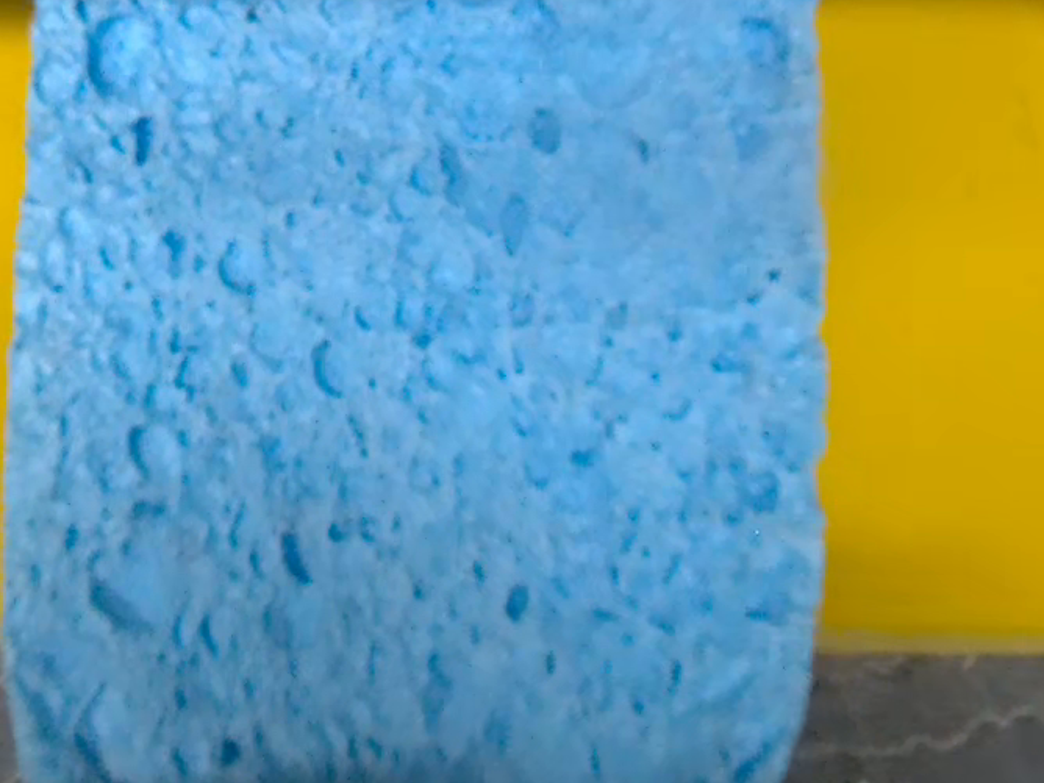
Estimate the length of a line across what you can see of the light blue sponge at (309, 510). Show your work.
Physical size ≈ 5.9 cm
Edges: (3, 510), (819, 510)
Size in pixels = 819 - 3 = 816 px
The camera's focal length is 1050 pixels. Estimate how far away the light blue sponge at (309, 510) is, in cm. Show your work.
Distance from the camera = focal length × physical size / size in pixels = 1050 × 5.9 / 816 = 7.6 cm
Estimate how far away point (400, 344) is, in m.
0.078
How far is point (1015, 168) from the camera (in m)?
0.171
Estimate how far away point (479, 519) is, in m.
0.076
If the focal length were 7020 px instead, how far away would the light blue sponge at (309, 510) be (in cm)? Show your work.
Distance from the camera = focal length × physical size / size in pixels = 7020 × 5.9 / 816 = 50.8 cm
